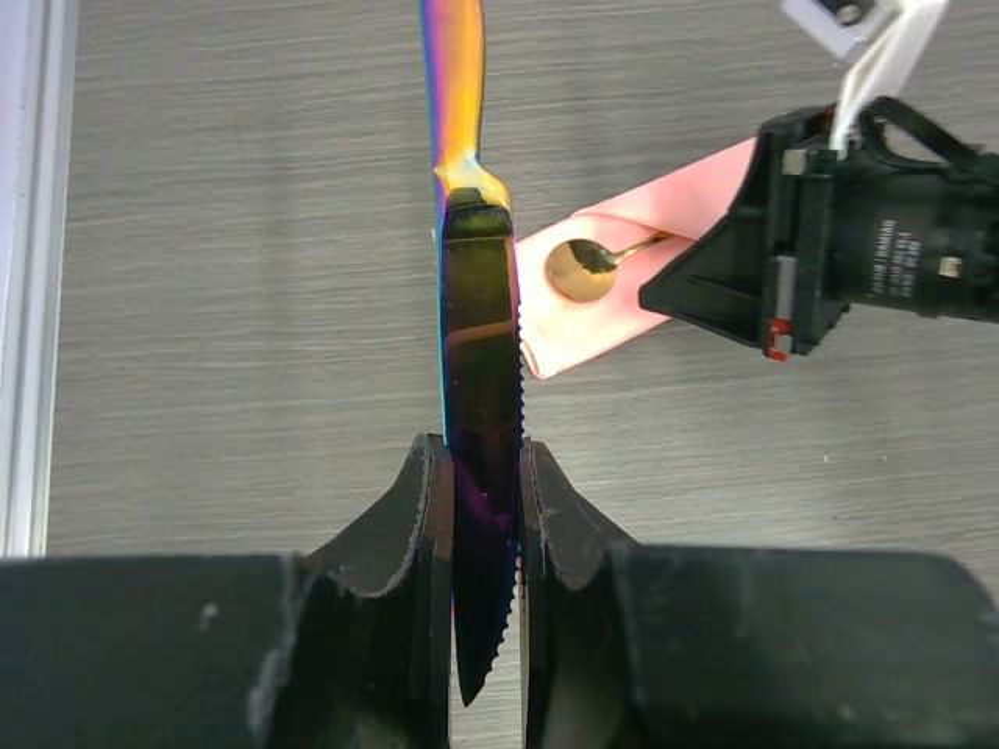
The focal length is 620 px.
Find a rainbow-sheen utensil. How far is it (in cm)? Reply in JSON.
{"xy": [476, 269], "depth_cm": 13.9}
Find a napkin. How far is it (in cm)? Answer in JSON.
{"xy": [564, 334], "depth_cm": 36.2}
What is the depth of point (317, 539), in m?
0.358
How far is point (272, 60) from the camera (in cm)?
41.7
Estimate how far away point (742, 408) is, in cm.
37.0
